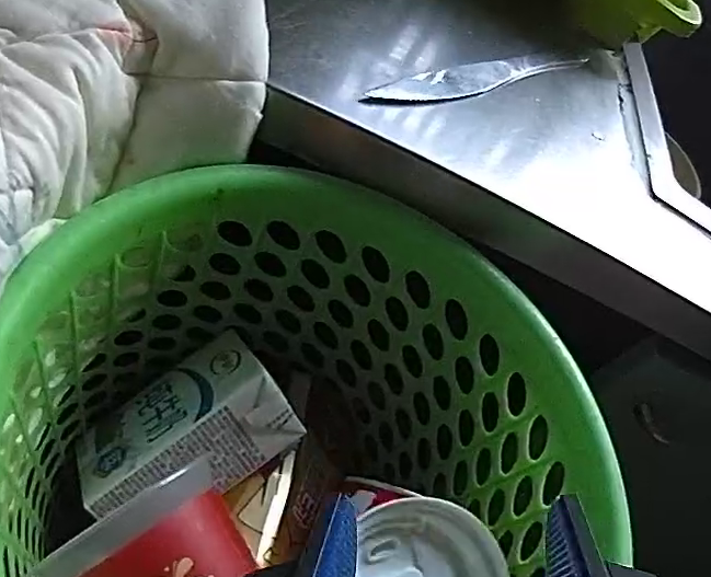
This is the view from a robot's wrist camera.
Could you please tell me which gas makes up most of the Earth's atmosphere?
Nitrogen.
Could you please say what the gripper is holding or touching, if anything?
The gripper's jaws are open around a round, pale-topped container, but it does not clearly appear to be gripping it yet.
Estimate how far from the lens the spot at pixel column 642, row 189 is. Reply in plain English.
36.3 centimeters or so.
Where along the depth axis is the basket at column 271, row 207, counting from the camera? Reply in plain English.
About 28.7 centimeters from the camera.
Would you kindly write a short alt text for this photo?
A green plastic basket holding cartons and other packaging stands beside a metal surface and a pale quilted fabric.
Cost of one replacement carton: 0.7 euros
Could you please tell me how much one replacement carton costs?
One replacement carton costs 0.7 euros.
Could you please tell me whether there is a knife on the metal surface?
Yes, there is.
